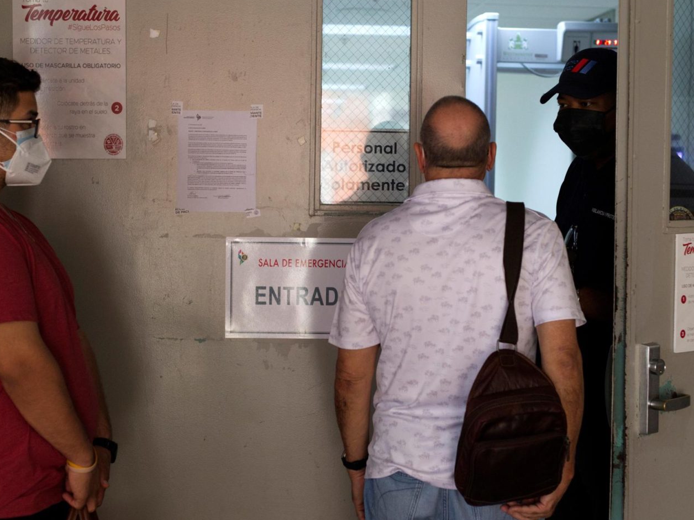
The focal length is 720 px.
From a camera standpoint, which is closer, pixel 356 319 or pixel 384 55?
pixel 356 319

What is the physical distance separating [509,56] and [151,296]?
12.2 ft

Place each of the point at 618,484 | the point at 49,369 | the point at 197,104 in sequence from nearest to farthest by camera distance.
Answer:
1. the point at 49,369
2. the point at 618,484
3. the point at 197,104

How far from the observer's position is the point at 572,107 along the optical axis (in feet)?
8.24

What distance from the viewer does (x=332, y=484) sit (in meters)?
2.46

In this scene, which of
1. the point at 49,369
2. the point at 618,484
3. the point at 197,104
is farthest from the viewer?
the point at 197,104

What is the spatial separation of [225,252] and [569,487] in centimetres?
150

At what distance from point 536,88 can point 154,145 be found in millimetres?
3806

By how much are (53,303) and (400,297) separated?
2.71ft

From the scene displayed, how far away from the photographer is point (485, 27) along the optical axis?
5.14m

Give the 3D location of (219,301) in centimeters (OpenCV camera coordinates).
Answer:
(-43, 14, 244)

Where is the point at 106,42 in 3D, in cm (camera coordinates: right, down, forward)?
(-81, -73, 241)

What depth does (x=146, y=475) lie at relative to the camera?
2424 mm

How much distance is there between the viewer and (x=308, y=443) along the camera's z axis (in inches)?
96.8

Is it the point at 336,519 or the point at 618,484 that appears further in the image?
the point at 336,519

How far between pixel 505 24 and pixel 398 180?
6.27 meters

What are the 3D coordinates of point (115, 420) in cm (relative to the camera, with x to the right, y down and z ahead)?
(-79, 55, 242)

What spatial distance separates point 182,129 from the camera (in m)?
2.42

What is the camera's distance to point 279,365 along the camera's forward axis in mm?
2451

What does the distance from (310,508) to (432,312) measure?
1.14 meters

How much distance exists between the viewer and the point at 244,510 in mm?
2447

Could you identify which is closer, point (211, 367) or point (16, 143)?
point (16, 143)

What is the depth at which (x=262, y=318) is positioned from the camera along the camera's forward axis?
244 centimetres
